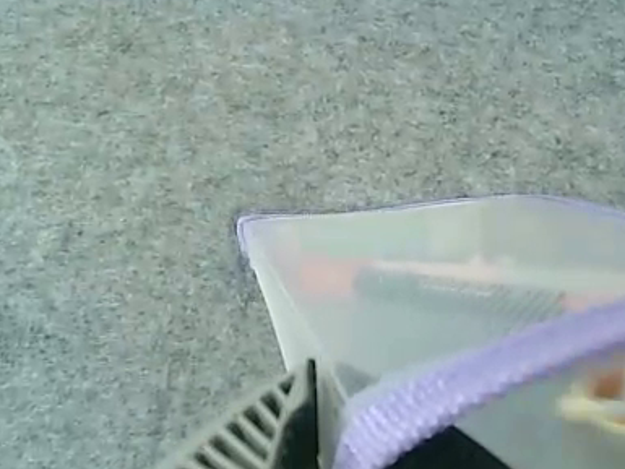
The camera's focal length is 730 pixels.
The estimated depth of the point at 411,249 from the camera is 0.274 m.
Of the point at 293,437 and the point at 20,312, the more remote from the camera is the point at 20,312.
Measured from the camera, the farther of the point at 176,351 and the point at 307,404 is the point at 176,351.
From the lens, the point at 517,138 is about 0.319 m away.
